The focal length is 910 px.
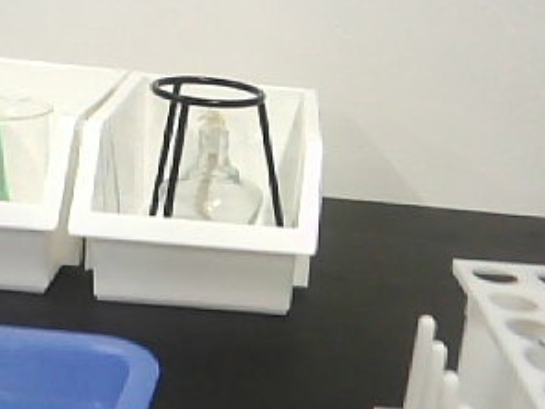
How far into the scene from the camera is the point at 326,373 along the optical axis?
53.2 centimetres

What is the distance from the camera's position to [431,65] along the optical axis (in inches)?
32.39

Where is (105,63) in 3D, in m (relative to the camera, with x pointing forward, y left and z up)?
(0.834, 0.149, 0.126)

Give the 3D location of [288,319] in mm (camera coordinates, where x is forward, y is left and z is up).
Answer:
(597, -10, -77)

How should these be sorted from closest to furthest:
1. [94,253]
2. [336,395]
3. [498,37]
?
[336,395]
[94,253]
[498,37]

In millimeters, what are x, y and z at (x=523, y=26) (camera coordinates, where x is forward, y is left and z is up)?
(810, -225, 159)

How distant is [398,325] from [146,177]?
275mm

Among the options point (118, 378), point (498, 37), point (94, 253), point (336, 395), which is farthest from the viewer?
point (498, 37)

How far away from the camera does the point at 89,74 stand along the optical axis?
77.3cm

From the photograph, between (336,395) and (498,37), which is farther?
(498,37)

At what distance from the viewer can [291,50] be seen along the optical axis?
0.824 m

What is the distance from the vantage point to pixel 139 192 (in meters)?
0.760

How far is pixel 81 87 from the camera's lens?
774 millimetres

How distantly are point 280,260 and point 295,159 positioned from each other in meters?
0.124

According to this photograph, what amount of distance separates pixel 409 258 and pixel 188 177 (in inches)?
7.48

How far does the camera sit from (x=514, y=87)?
32.52 inches

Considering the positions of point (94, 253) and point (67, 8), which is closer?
point (94, 253)

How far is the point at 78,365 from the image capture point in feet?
1.556

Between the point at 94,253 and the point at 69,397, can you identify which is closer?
the point at 69,397

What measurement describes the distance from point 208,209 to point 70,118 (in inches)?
4.77

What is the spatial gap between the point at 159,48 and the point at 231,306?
0.316 metres

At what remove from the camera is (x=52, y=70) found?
0.774 meters

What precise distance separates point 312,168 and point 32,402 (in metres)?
0.227
